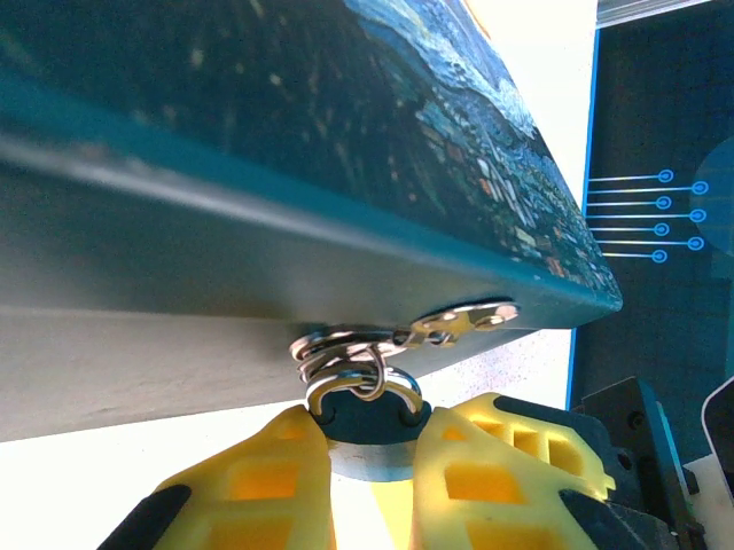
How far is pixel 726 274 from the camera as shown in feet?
1.834

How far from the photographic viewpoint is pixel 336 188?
0.042 m

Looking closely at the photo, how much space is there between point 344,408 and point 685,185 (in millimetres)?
680

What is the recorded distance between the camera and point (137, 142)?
0.096 feet

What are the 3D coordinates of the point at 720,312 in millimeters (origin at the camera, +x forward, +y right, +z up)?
(559, 448, -48)

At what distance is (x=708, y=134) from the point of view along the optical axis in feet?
1.907

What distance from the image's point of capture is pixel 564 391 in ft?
1.948

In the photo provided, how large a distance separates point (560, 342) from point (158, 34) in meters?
0.593

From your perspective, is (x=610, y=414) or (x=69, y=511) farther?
(x=610, y=414)

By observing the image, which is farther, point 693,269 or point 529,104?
point 693,269

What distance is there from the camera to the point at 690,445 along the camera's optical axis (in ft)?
1.856

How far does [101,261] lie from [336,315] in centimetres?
3.2

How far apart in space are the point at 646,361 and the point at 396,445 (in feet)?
2.113

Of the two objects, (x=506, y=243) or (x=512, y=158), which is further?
(x=512, y=158)

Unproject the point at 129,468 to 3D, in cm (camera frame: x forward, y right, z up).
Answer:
(14.5, -7.8, -6.4)

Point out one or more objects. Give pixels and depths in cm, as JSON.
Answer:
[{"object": "painted tin", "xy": [287, 116], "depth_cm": 4.1}, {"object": "small dark-blue padlock", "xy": [361, 415], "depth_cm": 8.6}]

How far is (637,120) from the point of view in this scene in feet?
2.075

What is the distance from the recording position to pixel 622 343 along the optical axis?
62.0 cm
